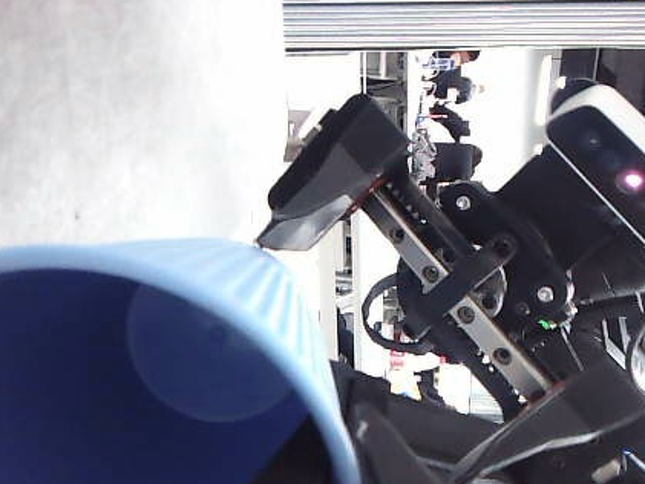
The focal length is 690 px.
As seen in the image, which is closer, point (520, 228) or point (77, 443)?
point (77, 443)

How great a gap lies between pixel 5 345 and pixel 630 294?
0.23m

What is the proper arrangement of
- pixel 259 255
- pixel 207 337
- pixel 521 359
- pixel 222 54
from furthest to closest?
pixel 222 54 > pixel 521 359 > pixel 207 337 > pixel 259 255

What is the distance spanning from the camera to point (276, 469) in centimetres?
9.7

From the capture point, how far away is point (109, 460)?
6.15 inches

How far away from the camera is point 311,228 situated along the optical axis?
280mm

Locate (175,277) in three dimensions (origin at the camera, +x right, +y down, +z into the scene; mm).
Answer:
(-19, 5, 90)

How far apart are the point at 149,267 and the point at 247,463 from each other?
106 millimetres

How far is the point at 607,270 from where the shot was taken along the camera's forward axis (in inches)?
10.46

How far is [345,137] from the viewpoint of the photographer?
26.0cm

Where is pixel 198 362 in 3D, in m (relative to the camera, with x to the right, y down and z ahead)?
(-0.035, 0.034, 0.195)

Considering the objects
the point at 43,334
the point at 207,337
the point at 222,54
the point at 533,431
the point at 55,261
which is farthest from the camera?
the point at 222,54

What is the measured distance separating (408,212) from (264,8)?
464 mm

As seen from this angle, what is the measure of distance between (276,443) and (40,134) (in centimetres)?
20.5

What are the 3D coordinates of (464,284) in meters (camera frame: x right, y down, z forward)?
(0.056, 0.017, 0.271)

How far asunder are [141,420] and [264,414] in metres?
0.04

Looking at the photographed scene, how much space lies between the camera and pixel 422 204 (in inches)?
11.28

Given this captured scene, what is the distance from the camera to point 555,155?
0.882 feet

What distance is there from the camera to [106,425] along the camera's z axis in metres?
0.16

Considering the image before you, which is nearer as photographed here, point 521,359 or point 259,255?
point 259,255

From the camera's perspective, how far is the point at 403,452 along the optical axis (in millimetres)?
101

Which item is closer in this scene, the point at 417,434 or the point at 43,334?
the point at 43,334

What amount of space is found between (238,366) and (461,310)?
0.11 m
